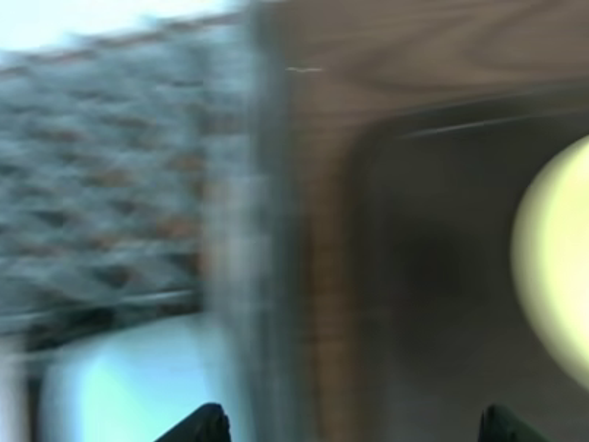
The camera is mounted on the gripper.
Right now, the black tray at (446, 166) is 26 centimeters from the gripper tips.
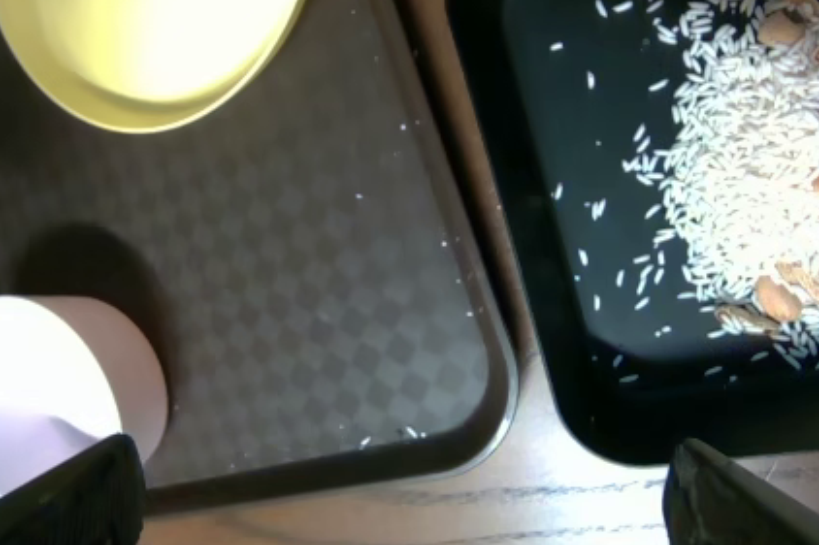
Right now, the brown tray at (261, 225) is 21 centimeters from the gripper tips.
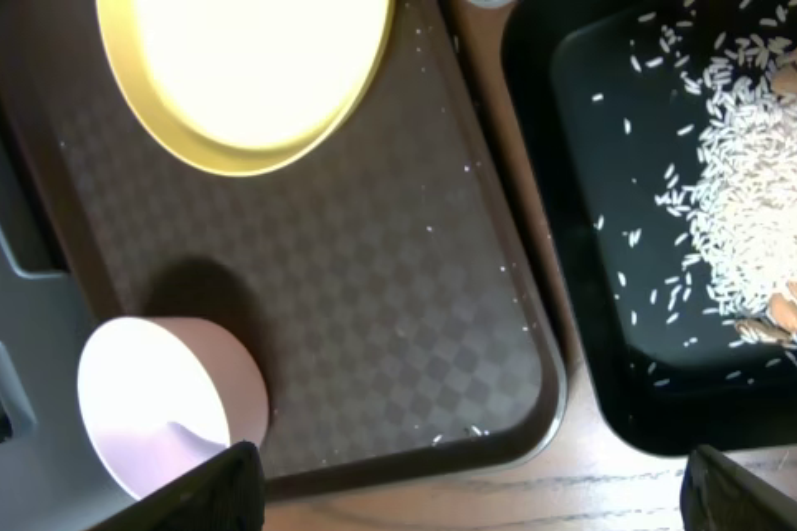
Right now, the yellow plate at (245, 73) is 28 centimeters from the gripper tips.
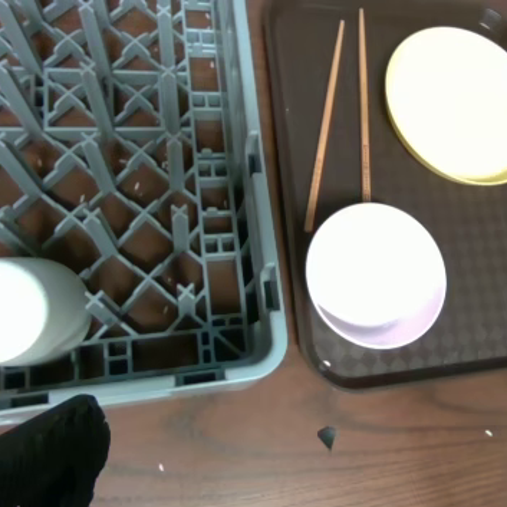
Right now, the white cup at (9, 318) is 23 centimeters from the gripper tips.
